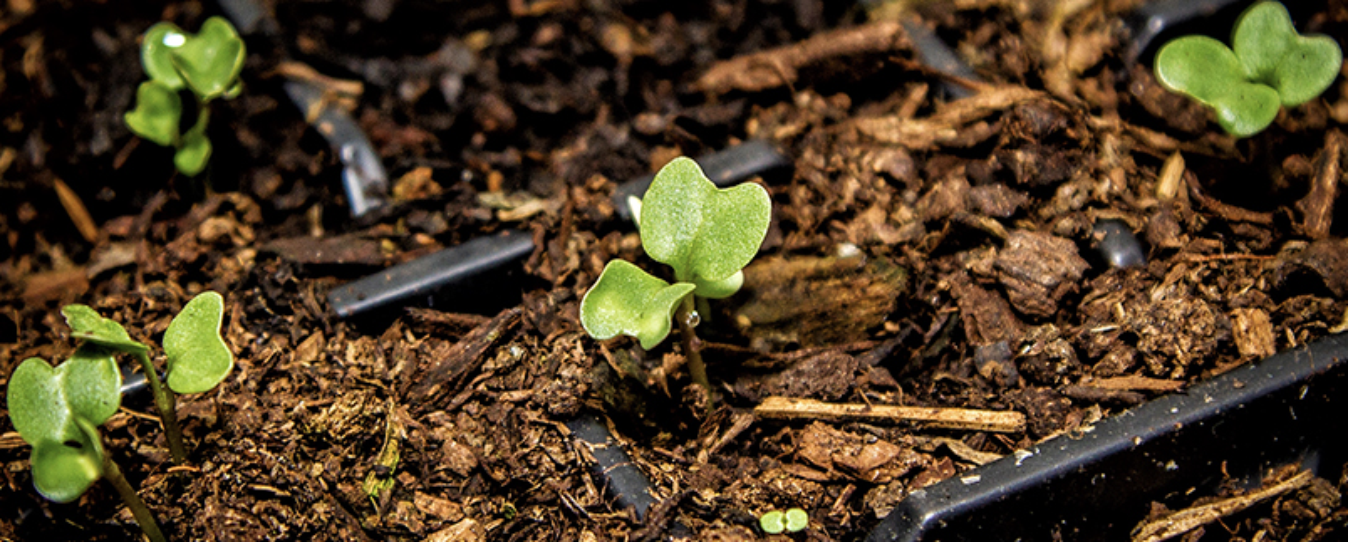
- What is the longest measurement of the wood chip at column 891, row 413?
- 22 millimeters
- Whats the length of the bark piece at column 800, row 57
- 24 millimeters
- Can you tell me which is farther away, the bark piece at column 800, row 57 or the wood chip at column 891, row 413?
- the bark piece
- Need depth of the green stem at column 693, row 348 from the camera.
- 92 millimeters
